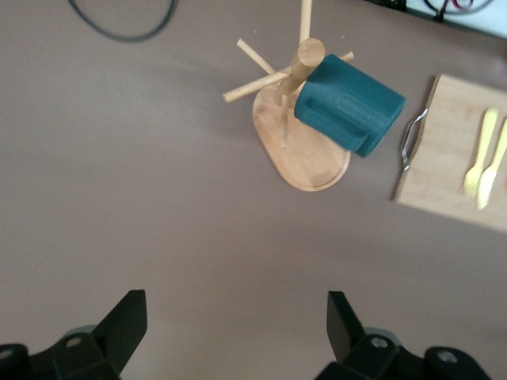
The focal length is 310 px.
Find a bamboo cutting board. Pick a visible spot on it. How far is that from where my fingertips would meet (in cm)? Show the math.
Where the fingertips would meet: pixel (236, 309), depth ≈ 16.4 cm
Bamboo cutting board: pixel (430, 188), depth ≈ 57.1 cm
Ahead = object depth - fingertip depth = 57.1 - 16.4 = 40.7 cm
Right of the fingertips ≈ 33.7 cm
Down from the fingertips ≈ -7.2 cm
Distance = √(ahead² + right² + down²) = √(40.7² + 33.7² + (-7.2)²) = 53.3 cm
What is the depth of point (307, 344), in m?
0.633
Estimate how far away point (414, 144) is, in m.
0.568
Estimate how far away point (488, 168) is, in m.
0.564
